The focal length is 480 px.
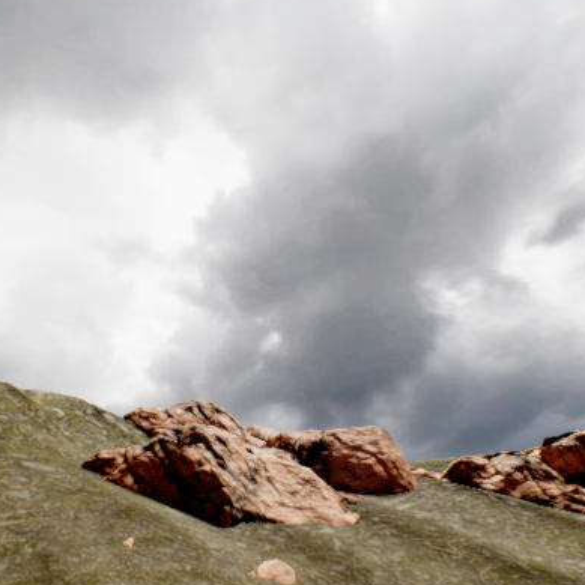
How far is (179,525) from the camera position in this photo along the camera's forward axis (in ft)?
80.3

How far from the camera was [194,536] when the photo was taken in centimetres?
2372

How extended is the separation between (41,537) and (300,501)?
17273 mm

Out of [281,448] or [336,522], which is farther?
[281,448]

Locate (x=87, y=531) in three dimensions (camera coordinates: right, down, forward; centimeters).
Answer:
(-979, 1147, 2120)

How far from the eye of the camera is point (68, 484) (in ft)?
88.0

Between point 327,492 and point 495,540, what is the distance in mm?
10383

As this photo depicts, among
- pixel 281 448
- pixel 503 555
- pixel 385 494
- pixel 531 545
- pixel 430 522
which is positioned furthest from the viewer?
pixel 281 448

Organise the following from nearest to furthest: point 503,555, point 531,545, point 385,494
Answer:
point 503,555, point 531,545, point 385,494

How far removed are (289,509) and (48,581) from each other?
17.4 meters

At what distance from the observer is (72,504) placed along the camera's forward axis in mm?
23950

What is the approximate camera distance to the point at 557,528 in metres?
30.7

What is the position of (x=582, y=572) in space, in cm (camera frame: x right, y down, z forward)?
(1397, 1390, 2498)

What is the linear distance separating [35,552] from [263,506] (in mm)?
15518

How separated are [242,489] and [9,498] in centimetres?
1398

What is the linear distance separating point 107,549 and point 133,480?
10.4 metres

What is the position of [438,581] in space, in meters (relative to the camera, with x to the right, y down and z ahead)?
(6.71, 13.82, 23.19)

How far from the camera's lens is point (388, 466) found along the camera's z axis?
125 feet

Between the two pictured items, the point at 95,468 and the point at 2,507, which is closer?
the point at 2,507

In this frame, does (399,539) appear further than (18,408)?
No

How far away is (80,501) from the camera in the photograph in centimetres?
2453

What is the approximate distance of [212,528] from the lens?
87.4 ft

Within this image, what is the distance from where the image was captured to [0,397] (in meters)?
39.7
